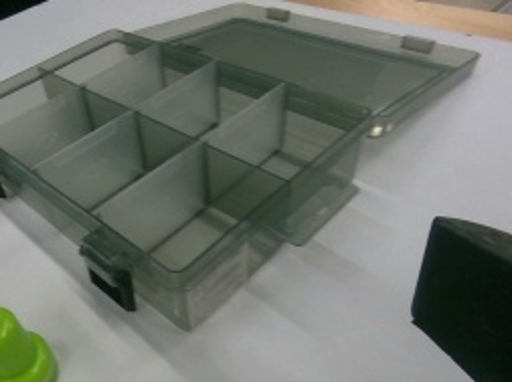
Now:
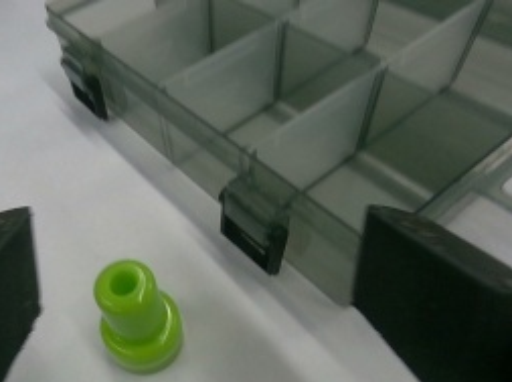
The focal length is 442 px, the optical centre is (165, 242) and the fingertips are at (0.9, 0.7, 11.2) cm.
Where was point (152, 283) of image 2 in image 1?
[14, 323]
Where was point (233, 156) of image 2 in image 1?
[85, 218]
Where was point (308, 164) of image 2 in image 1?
[159, 220]
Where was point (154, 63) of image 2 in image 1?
[40, 149]
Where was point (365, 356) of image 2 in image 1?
[204, 369]
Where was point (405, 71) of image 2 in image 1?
[226, 141]
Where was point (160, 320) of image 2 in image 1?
[30, 355]
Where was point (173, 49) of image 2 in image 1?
[59, 136]
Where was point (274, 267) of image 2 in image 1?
[130, 305]
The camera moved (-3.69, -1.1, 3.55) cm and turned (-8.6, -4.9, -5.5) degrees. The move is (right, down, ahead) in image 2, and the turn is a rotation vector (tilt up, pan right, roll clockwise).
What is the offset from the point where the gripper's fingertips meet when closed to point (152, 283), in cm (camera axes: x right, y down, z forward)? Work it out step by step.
Same point in image 1: (14, 323)
Lens distortion: small
Corrected for the turn = (14, 323) rotated by (8.6, 4.9, 5.5) degrees = (53, 242)
Disparity in x = 53 - 152 = -99 px
Pixels from centre = 53 - 165 = -112 px
Depth = (focal length * move right - pixels from centre * move ahead) / disparity = (442 * (-3.69) - (-112) * 3.55) / (-99) = (-1630.98 - (-397.6)) / (-99) = -1233.38 / (-99) = 12.5 cm
Right of the camera = (x - centre x) * depth / focal length = (152 - 165) * 12.5 / 442 = -0.4 cm
Down from the camera = (y - centre y) * depth / focal length = (283 - 242) * 12.5 / 442 = 1.2 cm
From the fingertips = (right, down, depth) - fingertips = (-0.4, 1.2, 12.5) - (0.9, 0.7, 11.2) = (-1.3, 0.5, 1.3) cm
Between the fingers? maybe
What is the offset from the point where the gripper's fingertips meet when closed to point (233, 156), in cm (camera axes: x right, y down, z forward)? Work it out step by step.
Same point in image 1: (85, 218)
Lens distortion: small
Corrected for the turn = (85, 218) rotated by (8.6, 4.9, 5.5) degrees = (128, 145)
Disparity in x = 128 - 233 = -105 px
Pixels from centre = 128 - 165 = -37 px
Depth = (focal length * move right - pixels from centre * move ahead) / disparity = (442 * (-3.69) - (-37) * 3.55) / (-105) = (-1630.98 - (-131.35)) / (-105) = -1499.63 / (-105) = 14.3 cm
Right of the camera = (x - centre x) * depth / focal length = (233 - 165) * 14.3 / 442 = 2.2 cm
Down from the camera = (y - centre y) * depth / focal length = (156 - 242) * 14.3 / 442 = -2.8 cm
From the fingertips = (right, down, depth) - fingertips = (2.2, -2.8, 14.3) - (0.9, 0.7, 11.2) = (1.3, -3.5, 3.1) cm
Between the fingers? no
